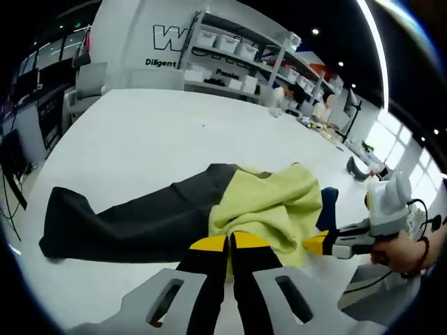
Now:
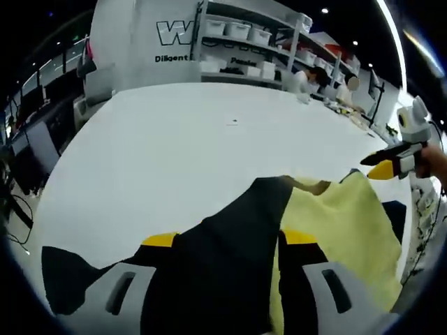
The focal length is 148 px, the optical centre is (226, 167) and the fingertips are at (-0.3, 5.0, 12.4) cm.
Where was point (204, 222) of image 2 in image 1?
[172, 185]
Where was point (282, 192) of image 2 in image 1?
[228, 172]
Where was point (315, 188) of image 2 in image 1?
[258, 175]
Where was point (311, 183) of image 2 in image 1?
[255, 170]
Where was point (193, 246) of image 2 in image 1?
[163, 197]
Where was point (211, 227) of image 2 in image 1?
[177, 187]
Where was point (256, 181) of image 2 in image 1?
[211, 166]
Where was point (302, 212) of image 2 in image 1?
[244, 185]
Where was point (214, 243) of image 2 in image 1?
[177, 196]
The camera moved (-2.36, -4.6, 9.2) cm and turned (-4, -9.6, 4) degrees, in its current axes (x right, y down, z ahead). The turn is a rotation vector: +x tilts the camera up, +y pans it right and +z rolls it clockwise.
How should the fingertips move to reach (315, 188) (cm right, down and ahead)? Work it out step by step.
In image 1: (258, 175)
Lens distortion: too large to triangulate
Depth by eye ≈ 21.2 cm
Right of the camera ≈ 14.7 cm
Down from the camera ≈ 3.6 cm
From the fingertips = (right, down, depth) - fingertips = (14.7, 3.6, 21.2) - (-0.3, 5.0, 12.4) = (15.0, -1.4, 8.8) cm
Between the fingers? no
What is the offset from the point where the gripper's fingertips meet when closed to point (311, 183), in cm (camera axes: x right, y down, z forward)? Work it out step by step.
In image 1: (255, 170)
Lens distortion: too large to triangulate
Depth by eye ≈ 22.1 cm
Right of the camera ≈ 14.3 cm
Down from the camera ≈ 2.7 cm
From the fingertips = (right, down, depth) - fingertips = (14.3, 2.7, 22.1) - (-0.3, 5.0, 12.4) = (14.6, -2.3, 9.7) cm
Between the fingers? no
